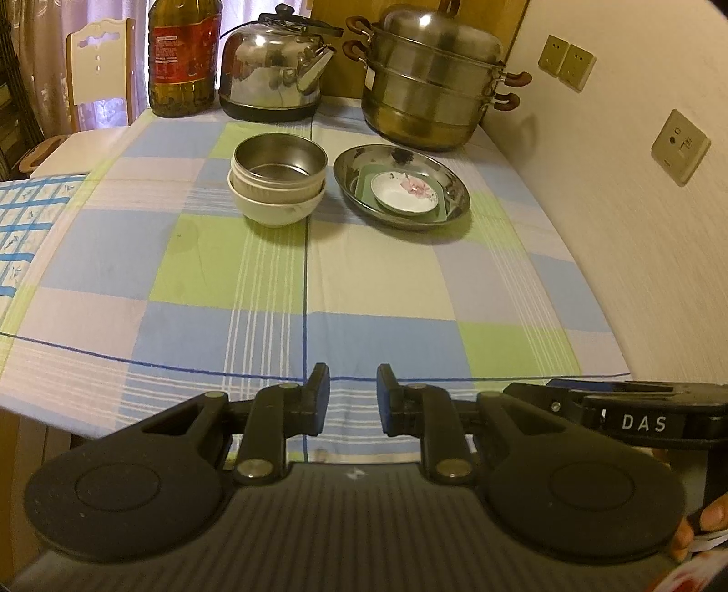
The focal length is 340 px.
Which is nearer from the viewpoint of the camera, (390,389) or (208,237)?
(390,389)

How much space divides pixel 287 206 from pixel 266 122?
35.8 centimetres

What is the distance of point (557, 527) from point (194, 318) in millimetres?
349

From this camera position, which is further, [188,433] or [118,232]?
[118,232]

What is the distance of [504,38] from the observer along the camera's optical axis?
2.093 feet

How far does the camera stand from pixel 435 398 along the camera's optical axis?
0.10m

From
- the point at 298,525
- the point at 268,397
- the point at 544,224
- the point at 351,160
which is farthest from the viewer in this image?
the point at 544,224

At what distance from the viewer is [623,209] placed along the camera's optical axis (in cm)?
41.6

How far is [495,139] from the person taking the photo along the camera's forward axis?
0.79m

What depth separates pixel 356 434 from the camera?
28.3 cm

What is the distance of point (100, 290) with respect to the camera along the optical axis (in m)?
0.31

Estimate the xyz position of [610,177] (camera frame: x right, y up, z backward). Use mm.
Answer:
(436, 190, -435)

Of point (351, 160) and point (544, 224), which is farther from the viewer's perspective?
point (544, 224)

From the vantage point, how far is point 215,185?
46.4 centimetres

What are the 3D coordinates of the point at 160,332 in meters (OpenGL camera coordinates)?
(-0.199, -0.044, -0.304)

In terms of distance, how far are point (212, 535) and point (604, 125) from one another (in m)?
0.69

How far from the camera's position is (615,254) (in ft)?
1.43

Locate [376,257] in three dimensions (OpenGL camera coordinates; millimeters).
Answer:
(26, 39, -428)

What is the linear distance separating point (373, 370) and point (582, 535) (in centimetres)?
29.7

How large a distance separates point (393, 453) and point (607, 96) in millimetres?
656

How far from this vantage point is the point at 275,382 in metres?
0.30

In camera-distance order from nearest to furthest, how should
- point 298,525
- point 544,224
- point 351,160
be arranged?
point 298,525, point 351,160, point 544,224
